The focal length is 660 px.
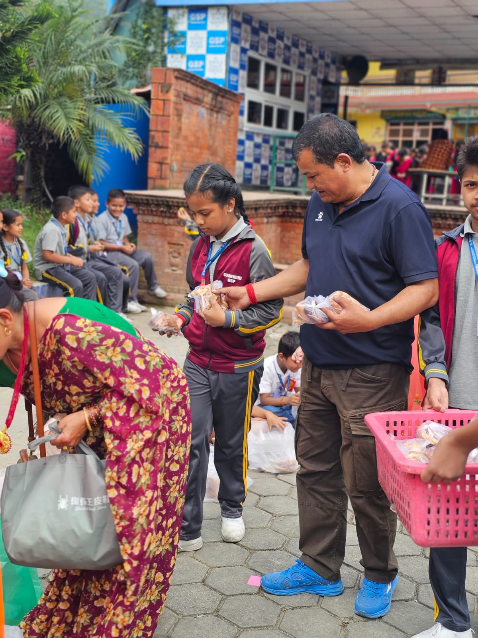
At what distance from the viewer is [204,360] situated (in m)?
3.31

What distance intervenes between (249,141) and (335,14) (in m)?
2.77

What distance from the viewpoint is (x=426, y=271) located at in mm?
2539

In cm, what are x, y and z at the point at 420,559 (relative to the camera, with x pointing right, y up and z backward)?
(92, -123, -338)

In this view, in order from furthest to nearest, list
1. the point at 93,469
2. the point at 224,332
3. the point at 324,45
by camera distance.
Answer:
the point at 324,45 → the point at 224,332 → the point at 93,469

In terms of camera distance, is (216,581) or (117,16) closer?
(216,581)

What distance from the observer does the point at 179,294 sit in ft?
30.0

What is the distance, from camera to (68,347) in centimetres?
196

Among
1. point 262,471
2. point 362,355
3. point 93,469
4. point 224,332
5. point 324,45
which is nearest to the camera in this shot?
point 93,469

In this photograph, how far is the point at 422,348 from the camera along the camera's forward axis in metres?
2.62

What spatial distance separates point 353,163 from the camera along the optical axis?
2.63 meters

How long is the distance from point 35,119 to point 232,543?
25.7 ft

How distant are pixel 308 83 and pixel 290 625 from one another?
1401 cm

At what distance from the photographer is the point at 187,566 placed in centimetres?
324

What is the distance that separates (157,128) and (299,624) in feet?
26.9

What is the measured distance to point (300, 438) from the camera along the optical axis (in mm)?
3027

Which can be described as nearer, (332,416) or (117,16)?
(332,416)

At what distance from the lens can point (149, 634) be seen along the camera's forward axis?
2230 mm

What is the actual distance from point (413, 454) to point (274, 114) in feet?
42.1

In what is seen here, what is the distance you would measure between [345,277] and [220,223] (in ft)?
2.59

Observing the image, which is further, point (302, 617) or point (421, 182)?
point (421, 182)

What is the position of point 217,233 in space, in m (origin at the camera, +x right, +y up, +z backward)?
(-0.11, 0.42, -3.27)

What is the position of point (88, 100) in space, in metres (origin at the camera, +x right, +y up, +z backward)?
(-2.33, 3.38, -10.25)
